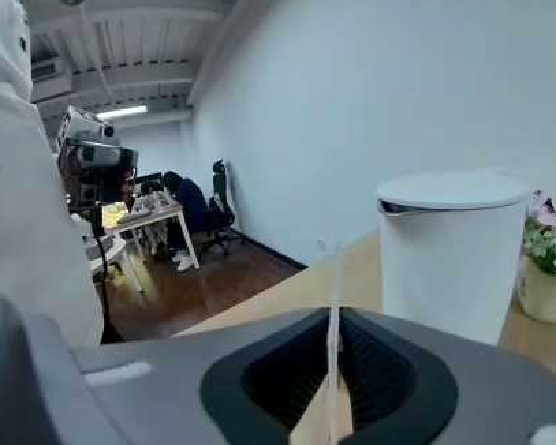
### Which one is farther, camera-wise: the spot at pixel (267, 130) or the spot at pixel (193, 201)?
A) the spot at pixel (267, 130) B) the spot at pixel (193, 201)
B) the spot at pixel (193, 201)

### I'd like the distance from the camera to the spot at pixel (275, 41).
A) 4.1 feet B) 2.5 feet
A) 4.1 feet

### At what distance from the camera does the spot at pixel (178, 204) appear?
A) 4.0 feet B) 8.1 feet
B) 8.1 feet

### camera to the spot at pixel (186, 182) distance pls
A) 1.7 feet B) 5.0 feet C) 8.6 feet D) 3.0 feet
C) 8.6 feet

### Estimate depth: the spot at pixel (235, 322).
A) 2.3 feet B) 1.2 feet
B) 1.2 feet

